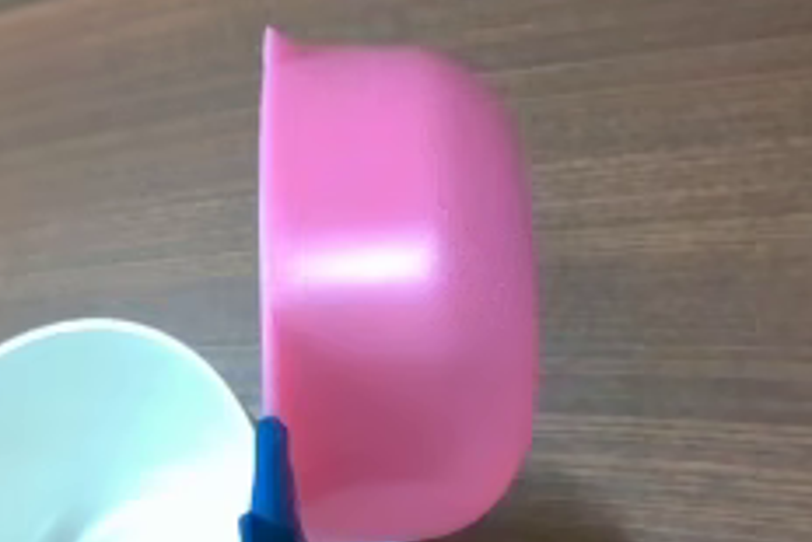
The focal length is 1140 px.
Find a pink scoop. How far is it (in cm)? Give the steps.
Location: (397, 225)
Edge pixels: (265, 289), (534, 282)
Size in pixels = √((534 - 265)² + (289 - 282)²) = 269 px
Real size ≈ 3.3 cm
Distance = focal length × real size / size in pixels = 1140 × 3.3 / 269 = 14.0 cm
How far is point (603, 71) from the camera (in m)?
0.40
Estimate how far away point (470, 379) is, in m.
0.13
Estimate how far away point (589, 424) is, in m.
0.34
